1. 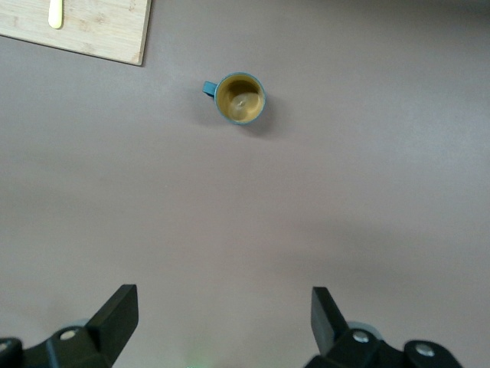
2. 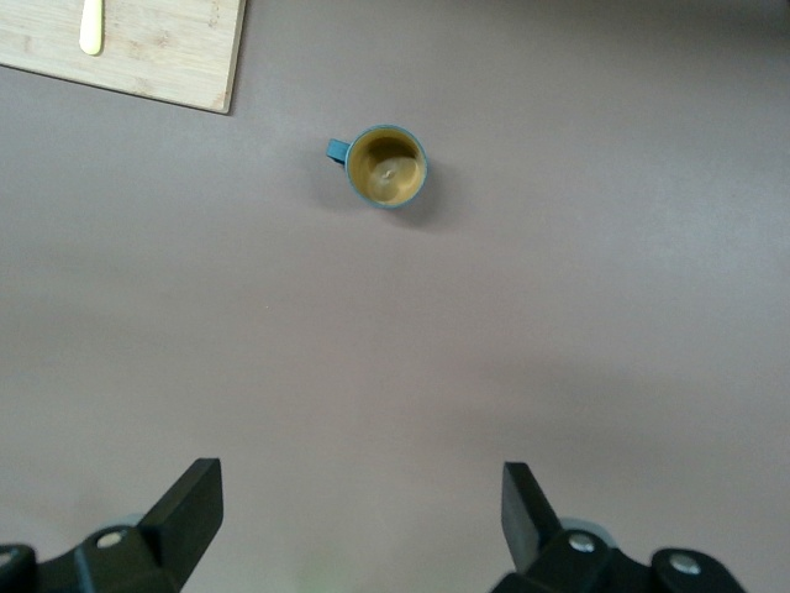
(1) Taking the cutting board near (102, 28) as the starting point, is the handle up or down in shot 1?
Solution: down
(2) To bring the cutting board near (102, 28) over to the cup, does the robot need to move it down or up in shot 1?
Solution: down
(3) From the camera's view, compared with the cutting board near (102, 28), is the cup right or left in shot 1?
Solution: right
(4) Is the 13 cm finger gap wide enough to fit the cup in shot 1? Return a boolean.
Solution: True
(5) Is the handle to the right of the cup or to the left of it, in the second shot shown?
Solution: left
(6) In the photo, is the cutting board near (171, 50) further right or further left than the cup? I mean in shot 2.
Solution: left
